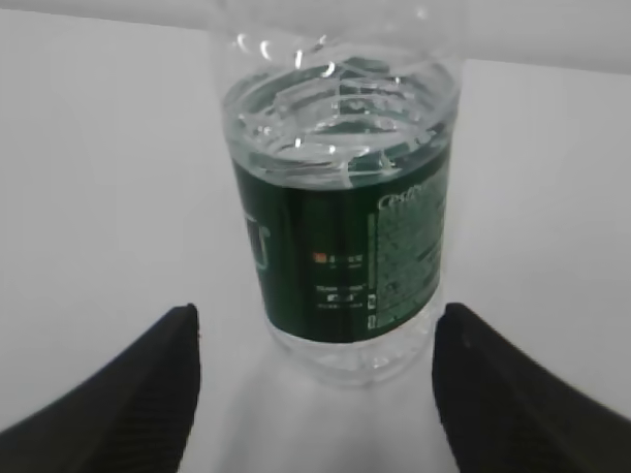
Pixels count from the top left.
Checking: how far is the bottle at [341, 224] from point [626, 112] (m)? Approx. 0.245 m
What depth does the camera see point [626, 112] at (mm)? Approx. 285 mm
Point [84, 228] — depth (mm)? Approx. 236 mm
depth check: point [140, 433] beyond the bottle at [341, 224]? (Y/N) N
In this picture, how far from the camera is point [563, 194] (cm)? Approx. 23.4 cm
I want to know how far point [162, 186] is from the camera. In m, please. Approx. 0.258 m
